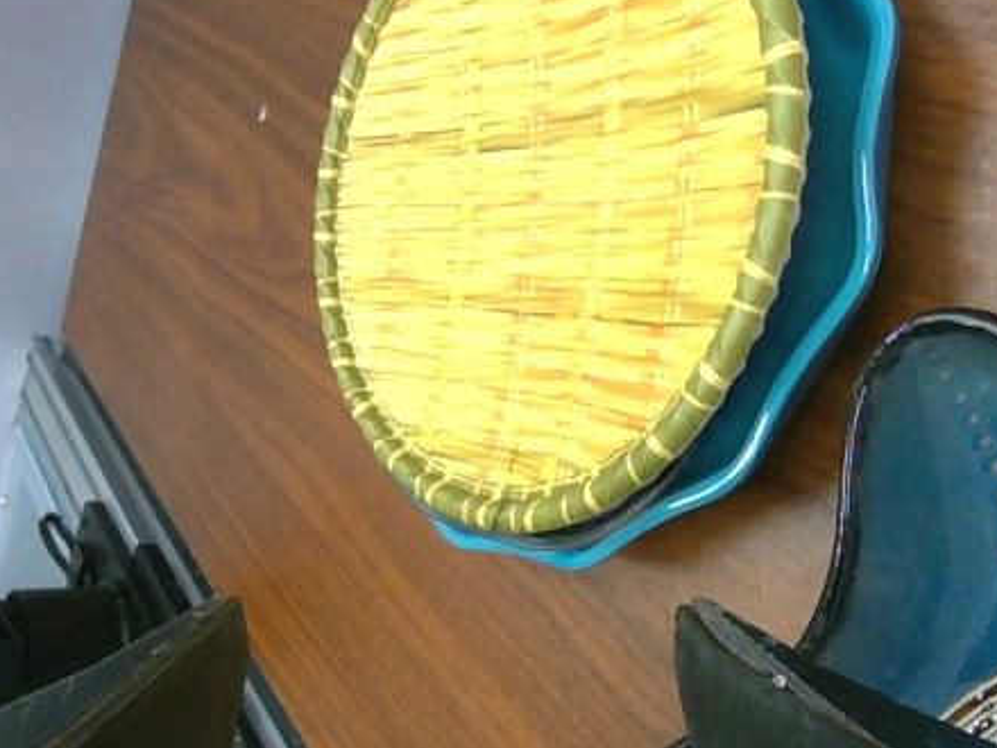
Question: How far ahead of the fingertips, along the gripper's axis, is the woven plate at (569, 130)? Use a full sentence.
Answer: The along-axis distance from the fingertips to the woven plate at (569, 130) works out to 14.4 centimeters.

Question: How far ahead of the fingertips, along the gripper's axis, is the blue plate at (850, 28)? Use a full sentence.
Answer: The along-axis distance from the fingertips to the blue plate at (850, 28) works out to 11.3 centimeters.

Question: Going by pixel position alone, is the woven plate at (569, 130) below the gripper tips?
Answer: No.

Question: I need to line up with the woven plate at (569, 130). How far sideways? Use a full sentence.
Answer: The left-right offset of the woven plate at (569, 130) with respect to the end effector is 2.9 centimeters right.

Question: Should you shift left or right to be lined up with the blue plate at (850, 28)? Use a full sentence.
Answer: The side of the gripper that the blue plate at (850, 28) is on is the right.

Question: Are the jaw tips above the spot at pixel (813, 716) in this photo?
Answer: Yes.

